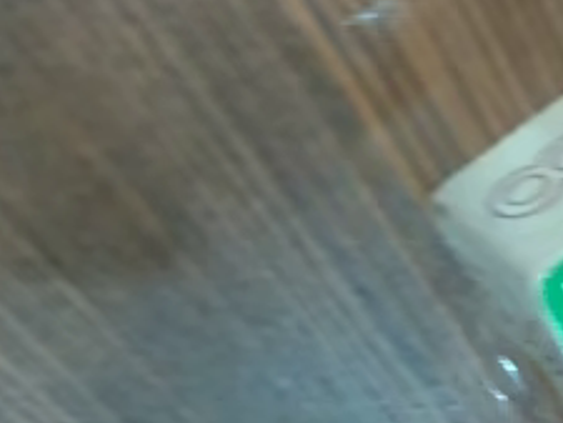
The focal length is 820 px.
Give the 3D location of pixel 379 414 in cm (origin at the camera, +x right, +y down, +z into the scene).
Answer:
(1.6, 3.4, 13.5)

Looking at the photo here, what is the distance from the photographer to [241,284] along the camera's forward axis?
0.12 metres

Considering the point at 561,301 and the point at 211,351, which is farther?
the point at 211,351

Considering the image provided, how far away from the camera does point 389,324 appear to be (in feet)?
0.42

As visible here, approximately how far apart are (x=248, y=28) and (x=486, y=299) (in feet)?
0.20

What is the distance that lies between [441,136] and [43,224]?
0.06m

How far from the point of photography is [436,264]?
0.13m

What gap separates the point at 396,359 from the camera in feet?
0.43

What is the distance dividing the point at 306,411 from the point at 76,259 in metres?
0.04

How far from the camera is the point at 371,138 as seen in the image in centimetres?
11.7

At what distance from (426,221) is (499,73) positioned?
0.081 ft

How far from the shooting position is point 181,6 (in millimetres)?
103

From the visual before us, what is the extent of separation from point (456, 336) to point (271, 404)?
32mm

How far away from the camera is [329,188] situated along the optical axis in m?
0.12

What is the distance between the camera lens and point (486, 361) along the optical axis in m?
0.14

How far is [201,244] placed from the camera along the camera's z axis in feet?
0.38

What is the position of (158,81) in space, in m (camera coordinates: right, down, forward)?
(-0.016, -0.017, 0.106)

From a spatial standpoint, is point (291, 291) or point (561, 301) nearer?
point (561, 301)

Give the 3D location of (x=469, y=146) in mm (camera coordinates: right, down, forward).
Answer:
(28, -10, 121)
